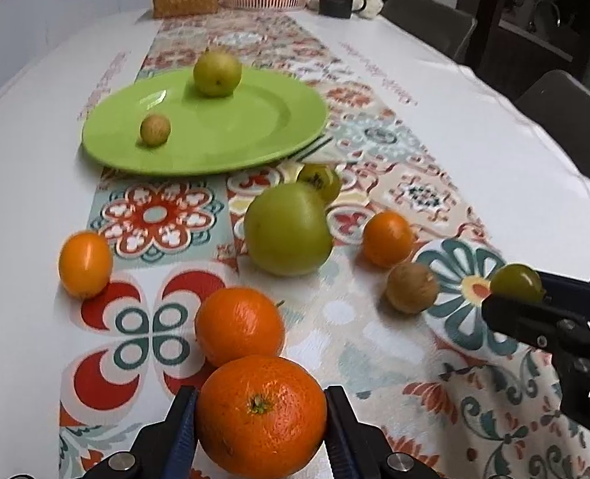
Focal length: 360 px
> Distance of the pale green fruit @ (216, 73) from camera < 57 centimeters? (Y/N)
Y
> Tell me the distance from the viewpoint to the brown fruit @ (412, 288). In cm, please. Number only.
17.7
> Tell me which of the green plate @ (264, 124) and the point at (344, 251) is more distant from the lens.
green plate @ (264, 124)
